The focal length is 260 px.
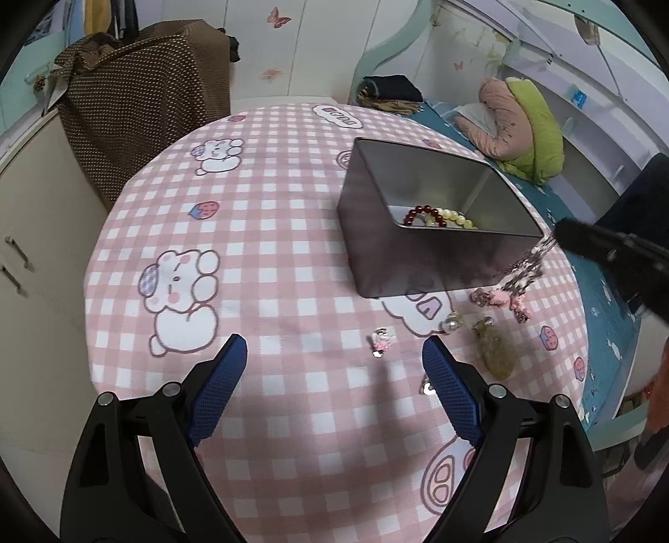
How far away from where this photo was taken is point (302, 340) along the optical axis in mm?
147

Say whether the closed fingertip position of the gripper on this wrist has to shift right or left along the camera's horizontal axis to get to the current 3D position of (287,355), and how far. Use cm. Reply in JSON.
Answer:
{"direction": "left", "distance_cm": 2.7}

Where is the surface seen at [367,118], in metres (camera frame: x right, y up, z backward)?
(0.054, 0.247, -0.369)

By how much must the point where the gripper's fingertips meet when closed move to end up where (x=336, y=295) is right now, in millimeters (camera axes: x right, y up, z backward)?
(1, 17, -39)

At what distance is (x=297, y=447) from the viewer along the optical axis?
0.109m

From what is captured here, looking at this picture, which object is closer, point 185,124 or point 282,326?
point 282,326

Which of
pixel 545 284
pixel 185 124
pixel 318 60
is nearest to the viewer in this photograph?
pixel 545 284

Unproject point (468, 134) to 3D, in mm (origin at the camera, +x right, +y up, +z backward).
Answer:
(782, 788, -1212)

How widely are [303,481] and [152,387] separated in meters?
0.099

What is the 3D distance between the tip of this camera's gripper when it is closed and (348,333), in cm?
2.6

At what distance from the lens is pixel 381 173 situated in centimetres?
19.9

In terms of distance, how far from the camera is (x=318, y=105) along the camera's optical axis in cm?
37.1

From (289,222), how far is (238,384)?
0.128m

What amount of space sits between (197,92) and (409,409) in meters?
0.779

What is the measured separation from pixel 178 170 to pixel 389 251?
0.765ft

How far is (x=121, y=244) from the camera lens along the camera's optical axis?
0.157 m

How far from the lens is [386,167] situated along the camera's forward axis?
0.637 ft

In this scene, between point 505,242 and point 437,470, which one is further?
point 505,242

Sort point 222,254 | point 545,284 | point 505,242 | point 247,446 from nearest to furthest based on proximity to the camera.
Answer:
1. point 247,446
2. point 505,242
3. point 222,254
4. point 545,284

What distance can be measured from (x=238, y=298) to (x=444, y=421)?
0.151 meters

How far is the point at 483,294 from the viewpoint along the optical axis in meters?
0.190

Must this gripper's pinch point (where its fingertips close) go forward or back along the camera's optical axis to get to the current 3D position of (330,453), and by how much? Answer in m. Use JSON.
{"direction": "back", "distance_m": 0.021}

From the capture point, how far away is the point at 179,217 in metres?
0.184

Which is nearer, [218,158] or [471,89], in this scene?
[218,158]

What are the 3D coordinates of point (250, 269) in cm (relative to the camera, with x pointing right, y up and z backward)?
(-5.8, 0.0, -16.9)

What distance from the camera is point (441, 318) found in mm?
173

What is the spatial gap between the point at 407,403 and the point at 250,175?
23.3 cm
